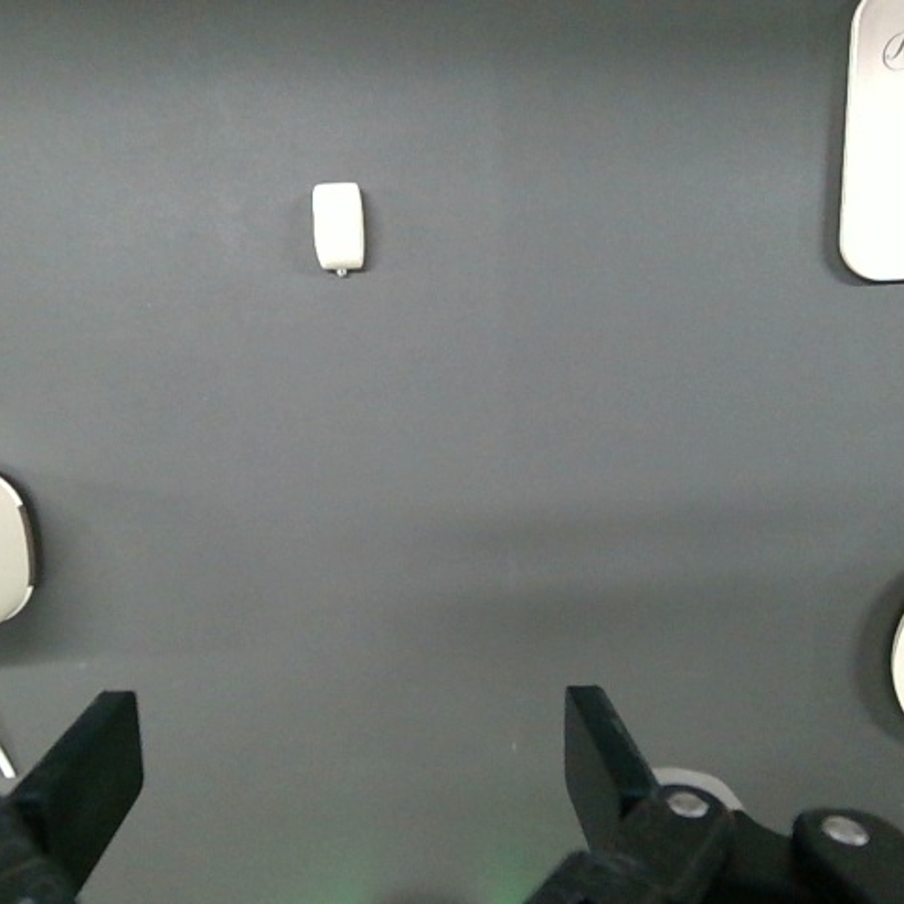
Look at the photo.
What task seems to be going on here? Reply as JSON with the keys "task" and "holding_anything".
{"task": "an open gripper is positioned above a grey surface with a few pale objects on it, possibly about to pick one up", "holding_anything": false}
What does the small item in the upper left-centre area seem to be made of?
It looks like it's mostly made of smooth plastic.
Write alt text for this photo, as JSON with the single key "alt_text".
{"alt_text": "View past a black open gripper onto a plain grey surface, with a small white object in the upper part and other pale objects partly cut off at the edges."}
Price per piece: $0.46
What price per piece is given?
The price given is $0.46 per piece.
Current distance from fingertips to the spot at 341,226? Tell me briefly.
roughly 44.6cm
